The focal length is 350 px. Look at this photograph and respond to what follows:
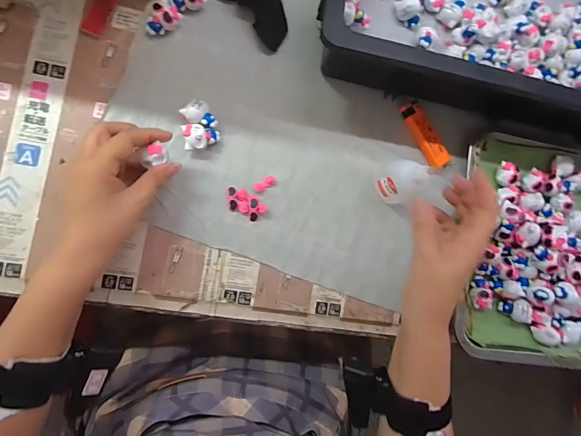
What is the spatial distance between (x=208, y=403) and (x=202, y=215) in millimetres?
194

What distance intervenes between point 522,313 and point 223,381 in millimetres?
338

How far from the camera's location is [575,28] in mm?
419

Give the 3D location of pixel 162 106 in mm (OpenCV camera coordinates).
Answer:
(-129, -112, 354)

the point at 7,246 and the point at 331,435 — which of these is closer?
the point at 7,246

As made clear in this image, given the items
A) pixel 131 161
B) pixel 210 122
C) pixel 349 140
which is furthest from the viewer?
pixel 349 140

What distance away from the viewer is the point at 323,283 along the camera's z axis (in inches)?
14.65

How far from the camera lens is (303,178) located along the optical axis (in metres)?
0.377

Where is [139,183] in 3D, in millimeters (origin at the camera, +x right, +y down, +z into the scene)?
(-127, -29, 296)

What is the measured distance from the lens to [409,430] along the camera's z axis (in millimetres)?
330

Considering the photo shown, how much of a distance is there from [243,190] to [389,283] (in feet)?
0.617

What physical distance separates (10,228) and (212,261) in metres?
0.182

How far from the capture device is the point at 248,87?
0.374 metres

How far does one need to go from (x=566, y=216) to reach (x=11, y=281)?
0.588 metres

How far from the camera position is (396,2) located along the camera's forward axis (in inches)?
15.55

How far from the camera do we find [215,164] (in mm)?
359

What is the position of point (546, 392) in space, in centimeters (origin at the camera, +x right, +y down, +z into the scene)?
(84.3, 57.7, 115.9)

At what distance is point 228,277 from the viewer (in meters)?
0.355

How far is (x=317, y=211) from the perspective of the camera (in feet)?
1.235

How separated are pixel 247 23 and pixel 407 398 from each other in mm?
410

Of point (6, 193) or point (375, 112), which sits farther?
point (375, 112)

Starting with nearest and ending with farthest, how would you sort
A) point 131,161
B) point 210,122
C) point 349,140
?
point 131,161
point 210,122
point 349,140

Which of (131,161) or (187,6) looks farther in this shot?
(187,6)
